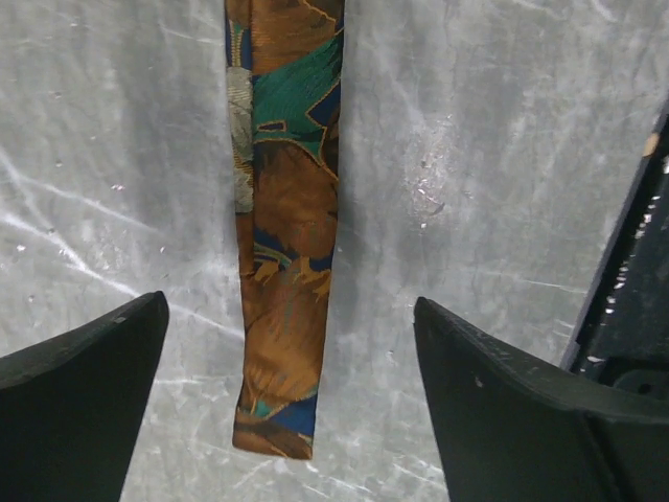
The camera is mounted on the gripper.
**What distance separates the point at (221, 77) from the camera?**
I'd say 0.161 m.

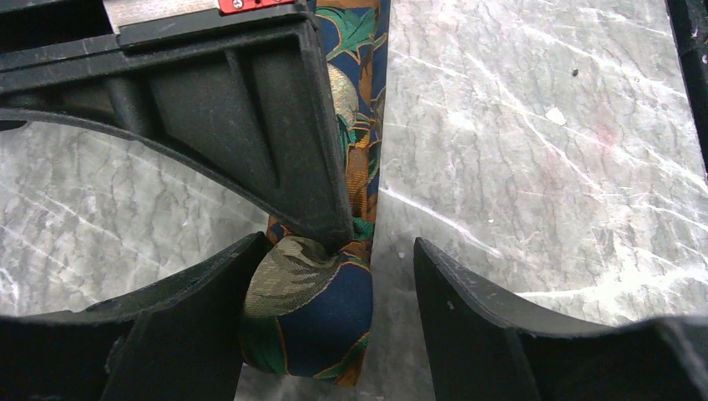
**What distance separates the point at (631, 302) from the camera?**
I'd say 0.153 m.

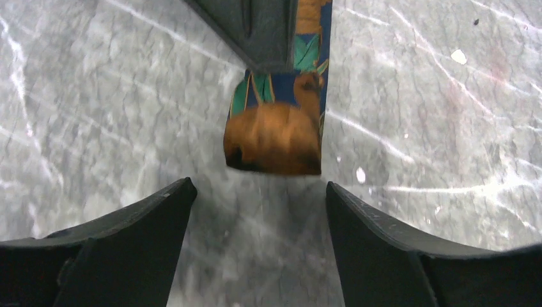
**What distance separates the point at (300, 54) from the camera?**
I'd say 0.166 m.

